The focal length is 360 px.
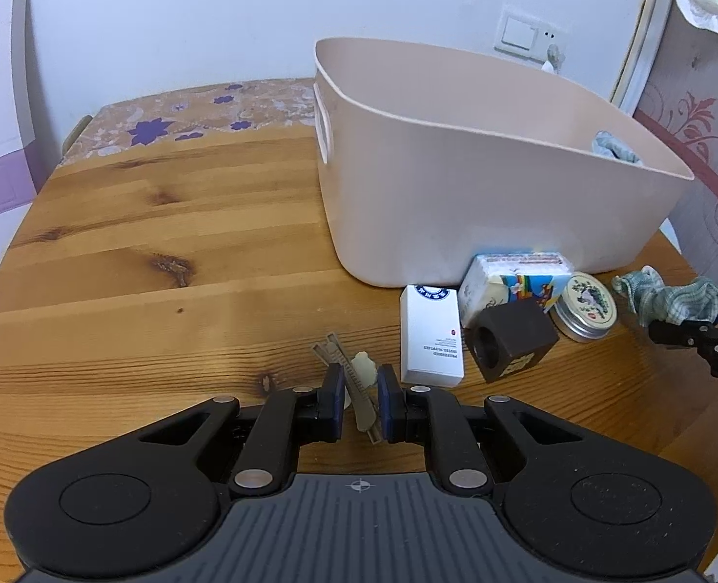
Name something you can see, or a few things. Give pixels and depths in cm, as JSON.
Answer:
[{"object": "white box", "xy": [431, 337], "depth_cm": 19.6}, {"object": "beige hair clip", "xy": [358, 386], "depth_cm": 14.9}, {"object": "wooden table", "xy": [143, 269], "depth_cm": 22.4}, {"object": "beige plastic bin", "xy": [460, 201], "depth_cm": 16.6}, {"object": "round tin", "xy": [587, 308], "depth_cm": 21.6}, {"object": "brown cube", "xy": [509, 342], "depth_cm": 17.9}]

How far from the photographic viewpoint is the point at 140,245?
238mm

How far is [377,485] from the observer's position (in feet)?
0.197

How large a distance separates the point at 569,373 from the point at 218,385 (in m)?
0.213

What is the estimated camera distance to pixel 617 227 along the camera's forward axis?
0.663ft

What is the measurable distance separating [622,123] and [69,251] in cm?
52.1

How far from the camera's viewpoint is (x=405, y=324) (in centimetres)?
20.4

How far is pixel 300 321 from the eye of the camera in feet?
0.697

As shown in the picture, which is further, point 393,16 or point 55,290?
point 393,16

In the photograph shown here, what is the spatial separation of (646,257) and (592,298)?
175mm

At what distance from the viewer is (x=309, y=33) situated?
1.492 feet

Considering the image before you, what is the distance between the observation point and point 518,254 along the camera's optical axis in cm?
20.0

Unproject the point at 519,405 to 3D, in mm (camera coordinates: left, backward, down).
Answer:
(-44, -89, 31)

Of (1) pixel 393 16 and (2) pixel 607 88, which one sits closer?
(1) pixel 393 16

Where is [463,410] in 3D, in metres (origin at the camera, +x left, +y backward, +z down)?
(-0.029, -0.095, 0.033)

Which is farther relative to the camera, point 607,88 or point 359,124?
point 607,88

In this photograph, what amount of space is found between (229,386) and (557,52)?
0.773 meters

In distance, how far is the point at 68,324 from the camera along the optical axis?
7.34 inches
